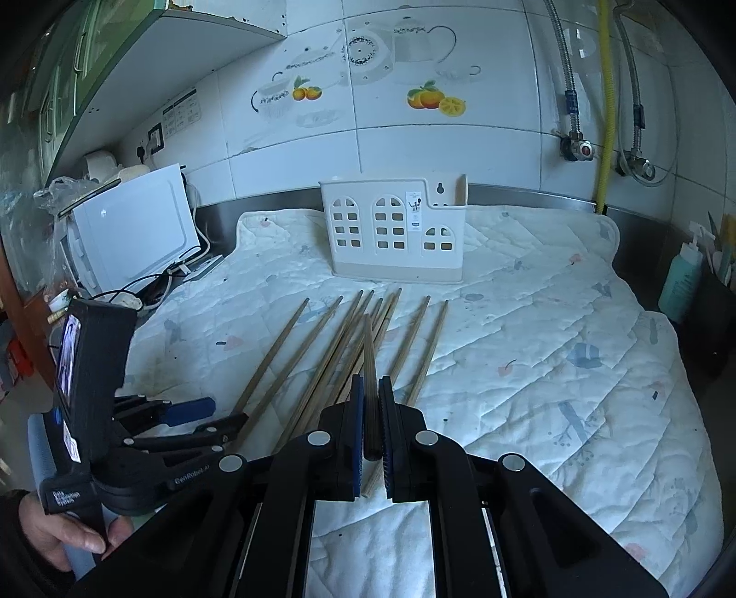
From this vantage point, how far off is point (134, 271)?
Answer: ~45.5 cm.
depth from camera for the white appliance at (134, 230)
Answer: ~43.4 cm.
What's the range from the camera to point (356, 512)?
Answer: ~14.5 cm.
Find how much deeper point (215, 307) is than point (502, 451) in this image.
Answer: ~21.2 cm.
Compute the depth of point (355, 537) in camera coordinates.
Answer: ~12.9 cm.
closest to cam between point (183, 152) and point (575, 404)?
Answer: Point (575, 404).
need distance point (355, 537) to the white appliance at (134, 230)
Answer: ~65.7 cm.
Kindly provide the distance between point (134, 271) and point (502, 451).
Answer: ~69.0 cm.
